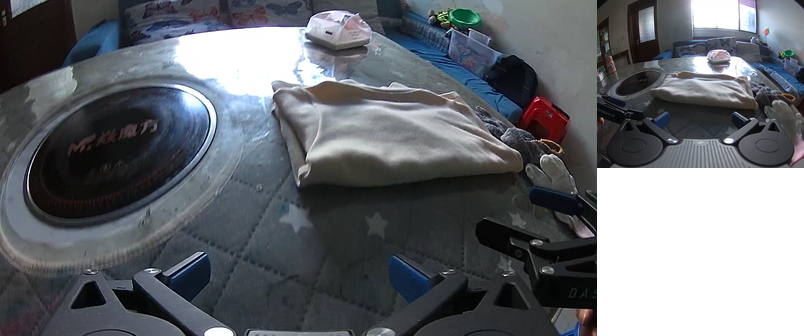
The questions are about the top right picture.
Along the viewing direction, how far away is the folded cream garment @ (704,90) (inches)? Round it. It's about 9in away.
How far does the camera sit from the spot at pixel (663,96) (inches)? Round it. Its depth is about 9in.
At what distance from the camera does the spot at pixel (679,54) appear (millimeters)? Somewhere near 1711mm.
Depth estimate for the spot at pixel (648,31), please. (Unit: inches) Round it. 75in.
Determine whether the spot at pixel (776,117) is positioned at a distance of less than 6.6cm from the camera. no
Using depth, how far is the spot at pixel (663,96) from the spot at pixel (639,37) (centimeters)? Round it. Straight line: 268cm.
